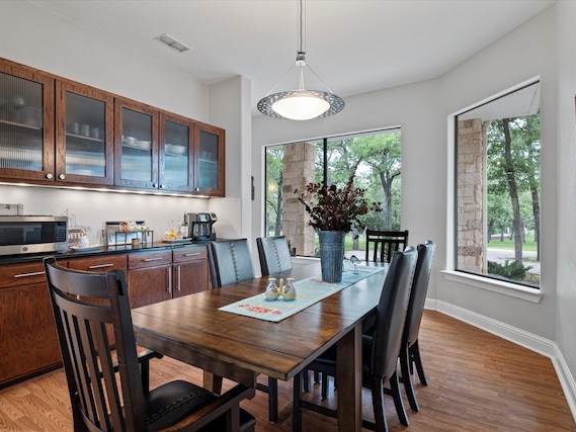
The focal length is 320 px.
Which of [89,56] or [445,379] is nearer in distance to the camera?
[445,379]

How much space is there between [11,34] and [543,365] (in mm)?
5233

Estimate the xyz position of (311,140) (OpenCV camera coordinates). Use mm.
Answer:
(378, -1247, 5346)

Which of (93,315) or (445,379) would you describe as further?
(445,379)

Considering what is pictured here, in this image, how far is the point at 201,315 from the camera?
153 centimetres

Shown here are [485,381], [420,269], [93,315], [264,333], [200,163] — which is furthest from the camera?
[200,163]

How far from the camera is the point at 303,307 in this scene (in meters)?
1.67

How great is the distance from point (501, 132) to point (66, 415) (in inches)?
183

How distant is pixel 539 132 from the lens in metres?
3.20

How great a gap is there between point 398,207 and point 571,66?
8.23ft

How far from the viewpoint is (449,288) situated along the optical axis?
13.6 ft

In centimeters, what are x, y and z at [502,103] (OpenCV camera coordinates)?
(234, -123, 362)

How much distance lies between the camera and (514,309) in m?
3.30

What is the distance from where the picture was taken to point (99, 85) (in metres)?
3.29

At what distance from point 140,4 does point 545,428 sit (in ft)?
13.9

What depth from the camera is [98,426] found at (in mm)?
1042

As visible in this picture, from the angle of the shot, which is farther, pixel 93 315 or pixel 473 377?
pixel 473 377

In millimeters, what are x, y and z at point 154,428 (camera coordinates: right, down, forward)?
(-482, 765, 1153)

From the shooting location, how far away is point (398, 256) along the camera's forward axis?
161 centimetres

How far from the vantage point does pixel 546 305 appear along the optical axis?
3.02m

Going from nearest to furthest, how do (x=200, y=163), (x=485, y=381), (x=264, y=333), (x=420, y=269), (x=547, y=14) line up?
1. (x=264, y=333)
2. (x=420, y=269)
3. (x=485, y=381)
4. (x=547, y=14)
5. (x=200, y=163)

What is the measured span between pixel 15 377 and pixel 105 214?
161 centimetres

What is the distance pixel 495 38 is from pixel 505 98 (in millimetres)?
618
